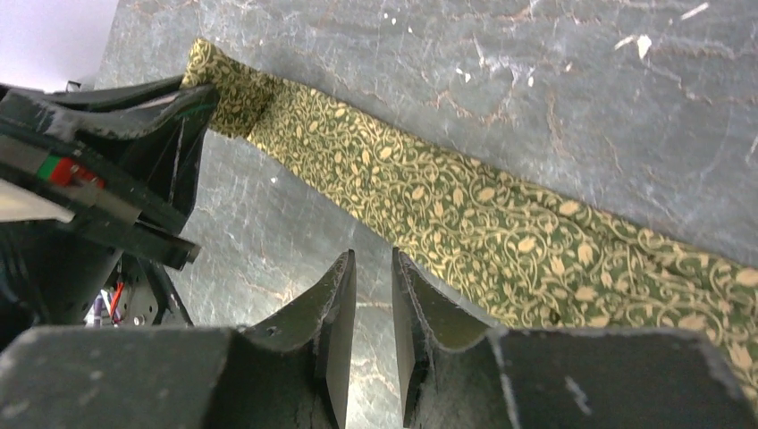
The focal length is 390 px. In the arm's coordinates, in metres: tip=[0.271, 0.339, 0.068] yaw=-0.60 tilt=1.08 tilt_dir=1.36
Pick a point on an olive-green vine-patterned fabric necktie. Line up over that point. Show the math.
Olive-green vine-patterned fabric necktie: at (556, 265)
Going straight down, the gripper lands at: (435, 255)
Offset right in the image ≈ 0.057 m
Offset up in the image ≈ -0.003 m
Image right, in the arm's axes = (cos(yaw), sin(yaw)) = (cos(-0.60), sin(-0.60)) = (0.825, -0.565)
Image up, in the arm's axes = (-sin(yaw), cos(yaw)) = (0.565, 0.825)
Move = offset right × image right + offset up × image up = 0.057 × (0.825, -0.565) + (-0.003) × (0.565, 0.825) = (0.045, -0.035) m
Goal = tip + move = (0.271, 0.339) + (0.045, -0.035) = (0.316, 0.304) m
Distance to move = √(0.045² + (-0.035)²) = 0.057 m
Lined up before moving (within 0.02 m)? 0.057 ≥ 0.02, so no
